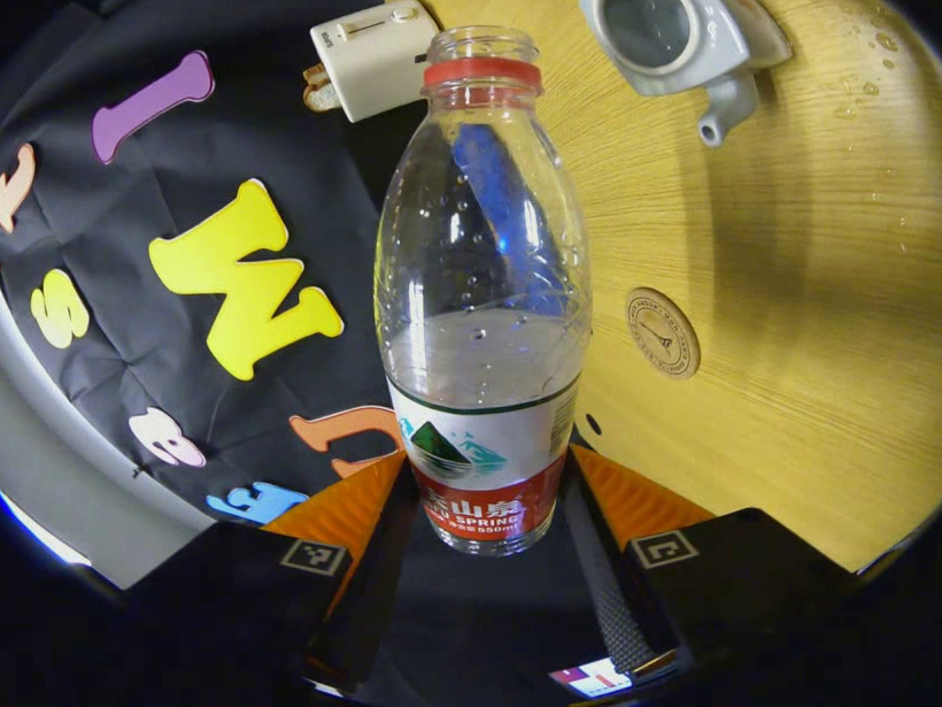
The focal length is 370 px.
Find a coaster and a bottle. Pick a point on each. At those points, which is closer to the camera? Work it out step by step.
Coaster: pixel (663, 332), depth: about 30.7 cm
Bottle: pixel (484, 282), depth: about 8.4 cm
Comparison: 8.4 < 30.7
Answer: bottle
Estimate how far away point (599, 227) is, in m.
0.333
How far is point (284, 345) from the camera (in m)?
0.624
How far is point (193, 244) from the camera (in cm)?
52.3
